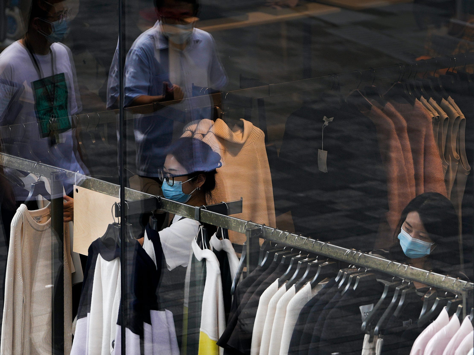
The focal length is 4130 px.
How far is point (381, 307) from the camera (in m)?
17.503
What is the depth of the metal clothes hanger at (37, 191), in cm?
1830.4
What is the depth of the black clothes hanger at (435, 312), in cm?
1742.4
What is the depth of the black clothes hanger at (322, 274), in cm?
1765.5
